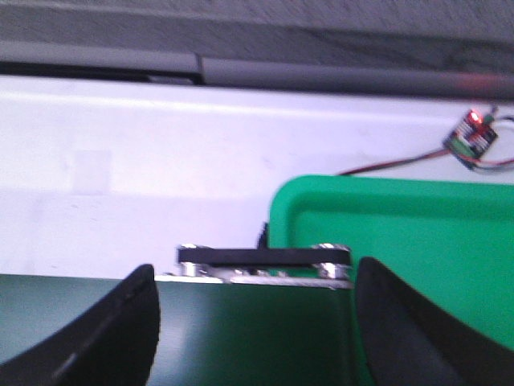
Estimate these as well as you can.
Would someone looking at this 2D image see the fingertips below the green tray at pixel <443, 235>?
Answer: yes
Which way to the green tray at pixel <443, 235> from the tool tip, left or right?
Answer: right
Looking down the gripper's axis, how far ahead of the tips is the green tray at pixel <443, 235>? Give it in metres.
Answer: 0.199 metres
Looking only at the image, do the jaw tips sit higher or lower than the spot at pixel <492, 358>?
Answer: higher
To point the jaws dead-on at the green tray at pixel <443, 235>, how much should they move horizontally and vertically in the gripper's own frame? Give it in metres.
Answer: right by 0.153 metres / down by 0.086 metres
